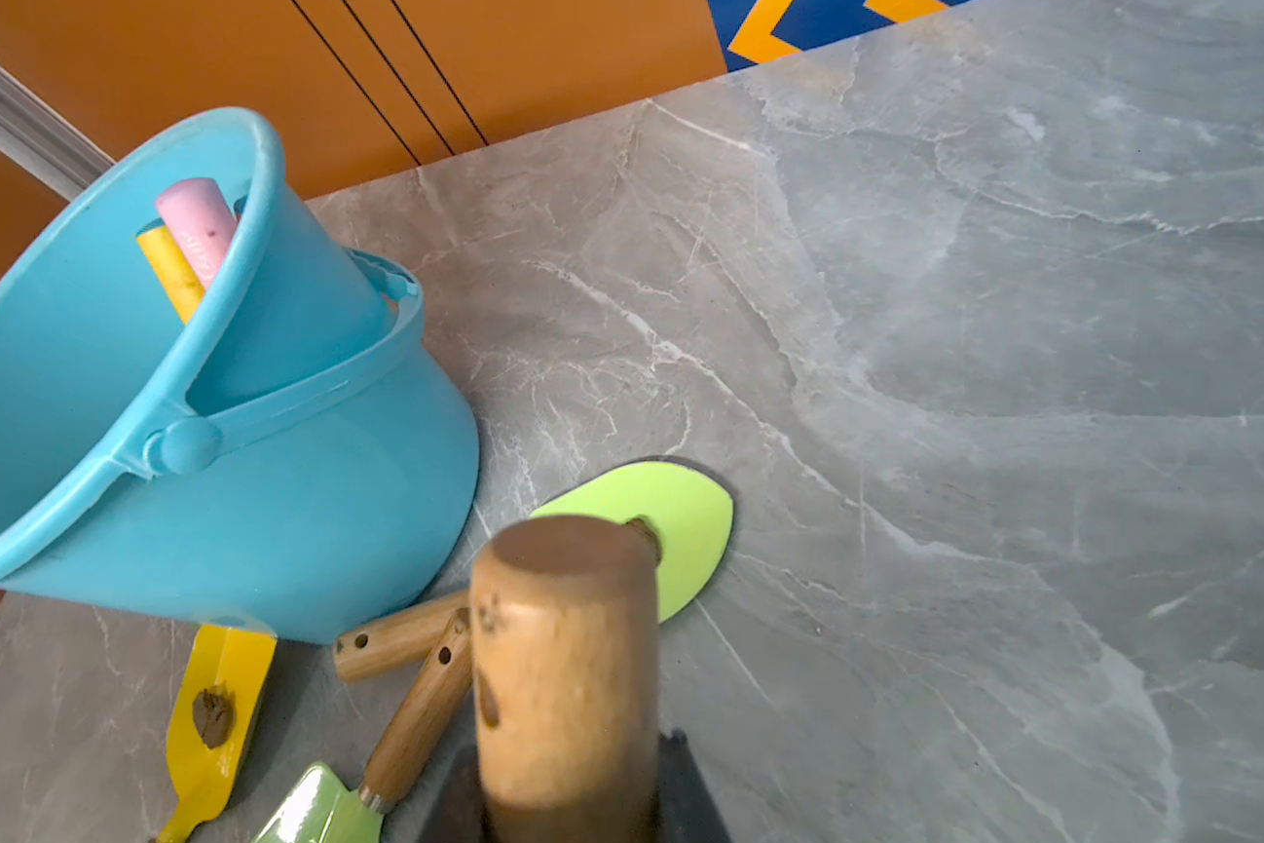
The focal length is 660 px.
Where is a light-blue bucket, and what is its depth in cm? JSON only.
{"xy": [138, 446], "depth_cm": 19.2}
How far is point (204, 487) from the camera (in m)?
0.222
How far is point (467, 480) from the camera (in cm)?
34.4
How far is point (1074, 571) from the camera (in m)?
0.221
